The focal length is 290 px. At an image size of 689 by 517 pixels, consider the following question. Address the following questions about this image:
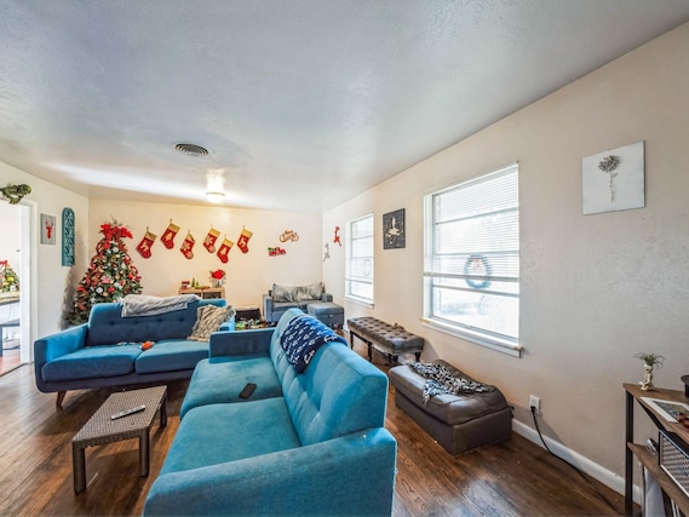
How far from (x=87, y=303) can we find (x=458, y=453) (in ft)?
17.6

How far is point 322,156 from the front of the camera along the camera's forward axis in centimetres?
311

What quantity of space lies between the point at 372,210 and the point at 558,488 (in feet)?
11.8

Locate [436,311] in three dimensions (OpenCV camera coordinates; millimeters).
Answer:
(1037, 599, 3231)

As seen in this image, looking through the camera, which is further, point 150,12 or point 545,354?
point 545,354

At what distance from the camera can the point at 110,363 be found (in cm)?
261

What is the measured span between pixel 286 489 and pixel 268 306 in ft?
15.4

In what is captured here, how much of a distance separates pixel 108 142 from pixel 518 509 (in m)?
4.16

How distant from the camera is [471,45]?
1.49 metres

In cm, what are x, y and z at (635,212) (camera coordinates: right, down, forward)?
(161, -26, 159)

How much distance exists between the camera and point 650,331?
153 cm

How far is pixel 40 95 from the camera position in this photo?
1.92 m

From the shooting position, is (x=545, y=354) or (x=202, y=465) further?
(x=545, y=354)

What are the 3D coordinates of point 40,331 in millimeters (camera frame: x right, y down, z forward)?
(-4095, 977, 3853)

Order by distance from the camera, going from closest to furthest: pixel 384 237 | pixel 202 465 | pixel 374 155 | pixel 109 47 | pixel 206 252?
pixel 202 465 → pixel 109 47 → pixel 374 155 → pixel 384 237 → pixel 206 252

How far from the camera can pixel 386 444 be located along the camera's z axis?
1.17 metres

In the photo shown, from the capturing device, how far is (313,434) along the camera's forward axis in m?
1.33

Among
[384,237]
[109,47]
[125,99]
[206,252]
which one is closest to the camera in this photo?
[109,47]

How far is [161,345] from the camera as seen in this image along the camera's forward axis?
296 centimetres

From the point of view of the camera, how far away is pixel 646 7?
1.30m

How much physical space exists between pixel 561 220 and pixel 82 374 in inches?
160

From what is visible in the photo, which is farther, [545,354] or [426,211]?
[426,211]

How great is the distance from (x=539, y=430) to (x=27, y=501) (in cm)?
320
